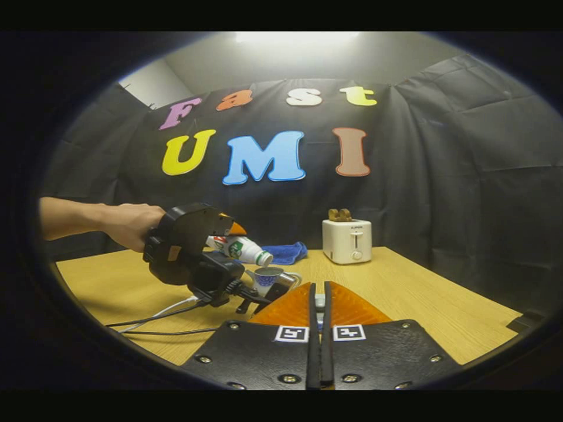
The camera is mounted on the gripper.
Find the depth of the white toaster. Close to 19.8 in.
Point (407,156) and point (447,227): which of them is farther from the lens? The farther one is point (407,156).
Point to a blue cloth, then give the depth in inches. (286,252), 24.6 in
